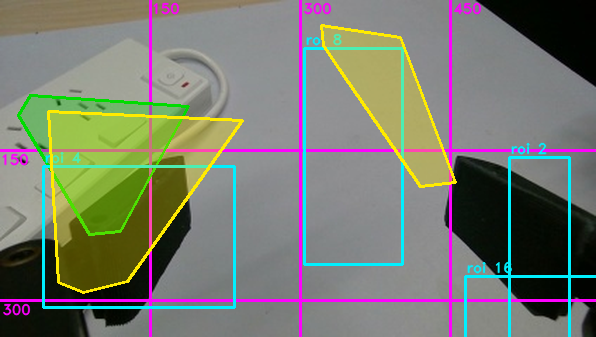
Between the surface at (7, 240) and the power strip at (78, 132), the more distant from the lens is the power strip at (78, 132).
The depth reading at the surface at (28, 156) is 7.2 inches.
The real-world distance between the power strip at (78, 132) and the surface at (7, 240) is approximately 2.9 inches.
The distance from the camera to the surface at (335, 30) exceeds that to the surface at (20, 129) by 6.8 inches.
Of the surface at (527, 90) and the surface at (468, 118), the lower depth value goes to the surface at (468, 118).
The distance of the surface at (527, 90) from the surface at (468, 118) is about 5.0 inches.
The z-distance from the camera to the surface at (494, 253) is 3.2 inches.
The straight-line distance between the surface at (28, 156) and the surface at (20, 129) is 0.9 inches.
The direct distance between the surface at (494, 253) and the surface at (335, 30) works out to 13.4 inches.
